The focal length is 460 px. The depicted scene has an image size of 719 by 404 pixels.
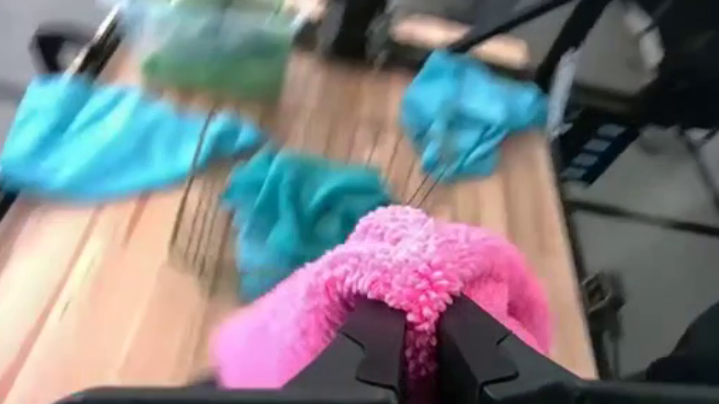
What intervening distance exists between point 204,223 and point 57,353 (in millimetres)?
207

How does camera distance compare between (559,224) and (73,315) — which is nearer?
(73,315)

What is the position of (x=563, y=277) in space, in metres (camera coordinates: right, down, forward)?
(0.290, 0.107, 0.640)

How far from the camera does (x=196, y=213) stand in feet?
1.931

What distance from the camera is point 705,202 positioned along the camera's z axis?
2059mm

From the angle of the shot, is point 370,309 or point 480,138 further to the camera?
point 480,138

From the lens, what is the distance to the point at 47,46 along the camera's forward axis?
67.8cm

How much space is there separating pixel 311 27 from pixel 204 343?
610 millimetres

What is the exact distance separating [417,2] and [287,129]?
2.215 m

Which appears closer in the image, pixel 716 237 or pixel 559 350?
pixel 559 350

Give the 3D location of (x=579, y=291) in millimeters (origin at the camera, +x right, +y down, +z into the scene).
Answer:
(304, 123, 621)

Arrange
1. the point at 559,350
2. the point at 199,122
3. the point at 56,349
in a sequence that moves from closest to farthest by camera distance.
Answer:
the point at 56,349 < the point at 559,350 < the point at 199,122

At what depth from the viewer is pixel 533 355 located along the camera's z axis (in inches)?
2.62

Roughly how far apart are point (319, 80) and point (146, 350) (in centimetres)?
50.7

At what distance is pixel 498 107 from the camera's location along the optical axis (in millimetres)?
753

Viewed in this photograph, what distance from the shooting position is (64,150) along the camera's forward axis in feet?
1.907

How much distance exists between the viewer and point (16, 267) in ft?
1.648

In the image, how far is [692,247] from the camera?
186.4 cm

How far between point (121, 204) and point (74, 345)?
0.180 m

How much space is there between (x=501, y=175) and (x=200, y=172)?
18.03 inches

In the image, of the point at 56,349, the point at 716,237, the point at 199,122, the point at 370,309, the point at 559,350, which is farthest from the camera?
the point at 716,237

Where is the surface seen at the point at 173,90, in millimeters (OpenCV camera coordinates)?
(-283, -170, 711)

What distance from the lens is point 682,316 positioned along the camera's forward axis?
163.8 cm
